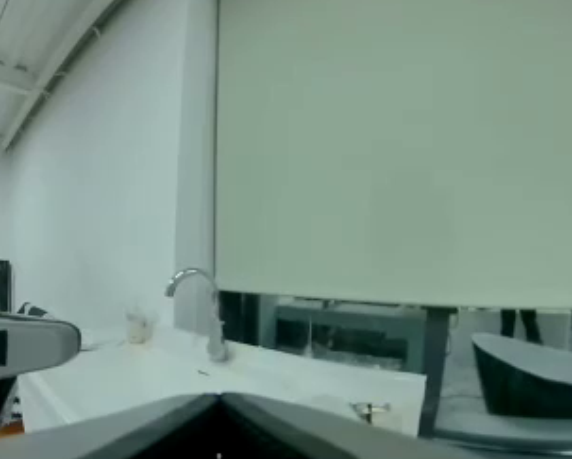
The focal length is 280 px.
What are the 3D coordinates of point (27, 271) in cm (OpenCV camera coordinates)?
(-228.3, 35.0, 186.6)

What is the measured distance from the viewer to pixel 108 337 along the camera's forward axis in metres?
0.785

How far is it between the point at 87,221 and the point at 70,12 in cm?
162.6

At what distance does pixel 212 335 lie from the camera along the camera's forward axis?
0.662 meters

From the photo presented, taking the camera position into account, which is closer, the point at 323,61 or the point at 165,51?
the point at 323,61

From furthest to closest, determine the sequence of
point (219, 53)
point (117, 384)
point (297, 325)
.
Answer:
1. point (297, 325)
2. point (219, 53)
3. point (117, 384)

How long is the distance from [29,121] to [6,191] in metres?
1.278

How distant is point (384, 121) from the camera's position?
784mm

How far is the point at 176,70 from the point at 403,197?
3.107 ft

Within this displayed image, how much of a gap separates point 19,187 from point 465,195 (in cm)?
369.4

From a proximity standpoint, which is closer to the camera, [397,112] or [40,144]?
[397,112]

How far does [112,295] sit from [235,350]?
0.709m

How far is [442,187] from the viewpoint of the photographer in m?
0.701

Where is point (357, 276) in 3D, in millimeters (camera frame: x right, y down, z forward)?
(199, 128, 784)

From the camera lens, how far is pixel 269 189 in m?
0.950

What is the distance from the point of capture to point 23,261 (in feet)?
6.405

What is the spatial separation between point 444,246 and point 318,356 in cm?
58.4

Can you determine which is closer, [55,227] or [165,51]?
[165,51]

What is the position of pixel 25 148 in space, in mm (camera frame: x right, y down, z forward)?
(-2865, -992, 2322)

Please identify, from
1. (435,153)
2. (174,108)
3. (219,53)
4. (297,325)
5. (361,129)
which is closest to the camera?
(435,153)

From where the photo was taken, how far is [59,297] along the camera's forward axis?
1402 millimetres

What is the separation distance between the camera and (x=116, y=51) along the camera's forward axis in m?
1.325

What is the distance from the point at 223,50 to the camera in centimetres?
111.9
